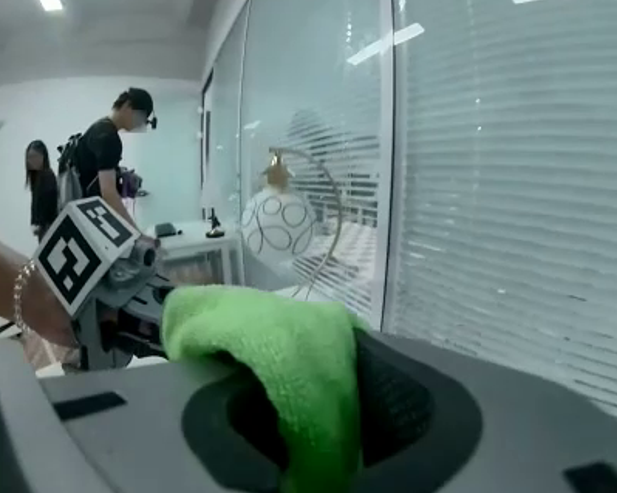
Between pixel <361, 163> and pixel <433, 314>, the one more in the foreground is pixel <433, 314>.
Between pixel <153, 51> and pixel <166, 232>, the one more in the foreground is pixel <166, 232>.
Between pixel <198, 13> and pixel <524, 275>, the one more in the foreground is pixel <524, 275>.
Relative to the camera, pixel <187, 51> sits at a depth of 236 cm.
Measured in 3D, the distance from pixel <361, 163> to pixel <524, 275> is 41 cm.
